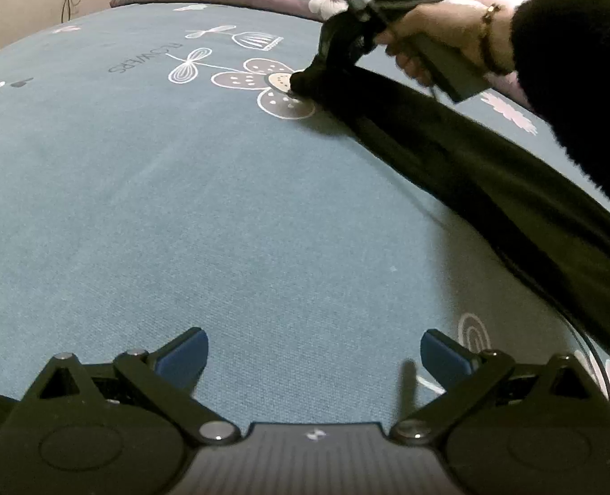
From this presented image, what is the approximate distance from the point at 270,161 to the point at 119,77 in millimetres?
254

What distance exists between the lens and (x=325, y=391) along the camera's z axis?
0.481 feet

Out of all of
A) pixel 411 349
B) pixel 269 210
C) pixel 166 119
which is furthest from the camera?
pixel 166 119

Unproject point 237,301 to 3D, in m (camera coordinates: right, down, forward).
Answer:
(-0.035, 0.028, 0.170)

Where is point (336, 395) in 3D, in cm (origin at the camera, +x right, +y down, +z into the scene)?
(1.5, 7.0, 14.6)

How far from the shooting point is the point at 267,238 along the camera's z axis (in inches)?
7.98

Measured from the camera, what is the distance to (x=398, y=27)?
23.7 cm

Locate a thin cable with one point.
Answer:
[541,292]

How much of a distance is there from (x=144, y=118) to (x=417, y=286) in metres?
0.273

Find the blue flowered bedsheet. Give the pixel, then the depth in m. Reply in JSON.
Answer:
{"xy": [185, 197], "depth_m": 0.212}

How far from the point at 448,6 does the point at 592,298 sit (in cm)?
29.6

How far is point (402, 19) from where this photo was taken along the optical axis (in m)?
0.232

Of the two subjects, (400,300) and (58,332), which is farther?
(400,300)

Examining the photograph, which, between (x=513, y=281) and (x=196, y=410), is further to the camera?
(x=513, y=281)

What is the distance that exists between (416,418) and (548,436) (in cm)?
3.1

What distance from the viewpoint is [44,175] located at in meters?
0.198

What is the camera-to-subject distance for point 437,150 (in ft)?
0.933

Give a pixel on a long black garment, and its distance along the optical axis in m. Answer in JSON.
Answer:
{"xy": [476, 165], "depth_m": 0.268}

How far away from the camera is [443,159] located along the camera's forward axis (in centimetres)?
28.1

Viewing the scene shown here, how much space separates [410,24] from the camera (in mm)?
231
